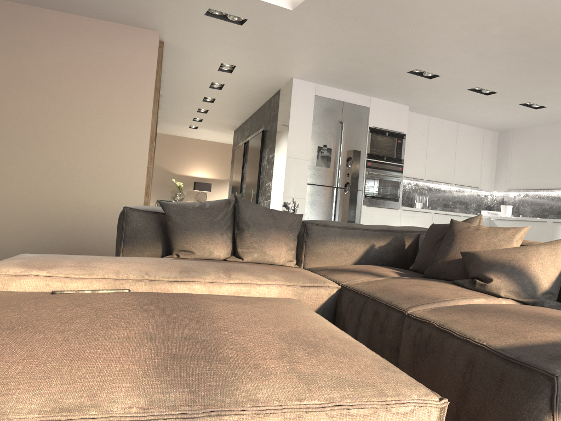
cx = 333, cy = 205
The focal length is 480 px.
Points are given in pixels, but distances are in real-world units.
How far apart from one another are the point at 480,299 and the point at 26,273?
1807 millimetres

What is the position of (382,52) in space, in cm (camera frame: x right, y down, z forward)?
(52, -160, 504)

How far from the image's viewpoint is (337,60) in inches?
213

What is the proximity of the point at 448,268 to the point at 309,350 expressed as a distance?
1.54 metres

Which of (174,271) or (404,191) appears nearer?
(174,271)

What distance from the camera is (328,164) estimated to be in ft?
21.5

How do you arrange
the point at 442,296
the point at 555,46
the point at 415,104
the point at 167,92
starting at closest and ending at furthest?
1. the point at 442,296
2. the point at 555,46
3. the point at 415,104
4. the point at 167,92

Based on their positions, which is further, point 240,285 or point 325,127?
point 325,127

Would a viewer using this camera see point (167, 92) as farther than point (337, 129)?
Yes

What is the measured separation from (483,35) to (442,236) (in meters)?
2.50

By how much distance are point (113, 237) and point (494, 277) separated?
13.2ft

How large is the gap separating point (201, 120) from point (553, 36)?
7.28 meters

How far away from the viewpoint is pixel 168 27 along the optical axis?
4.84m

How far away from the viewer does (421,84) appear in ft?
19.9

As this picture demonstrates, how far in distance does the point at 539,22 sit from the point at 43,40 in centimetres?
455

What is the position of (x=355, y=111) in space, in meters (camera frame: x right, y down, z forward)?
(0.30, -1.31, 6.69)

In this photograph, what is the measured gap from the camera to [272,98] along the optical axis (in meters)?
7.26

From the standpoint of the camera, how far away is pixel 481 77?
5.57 m

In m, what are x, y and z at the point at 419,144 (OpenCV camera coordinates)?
(1.35, -0.96, 7.59)

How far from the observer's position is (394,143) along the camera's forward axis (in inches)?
278

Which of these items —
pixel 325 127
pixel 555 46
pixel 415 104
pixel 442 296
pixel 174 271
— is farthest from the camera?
pixel 415 104

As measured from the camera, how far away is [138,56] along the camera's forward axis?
194 inches

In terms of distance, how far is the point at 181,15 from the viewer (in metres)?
4.53
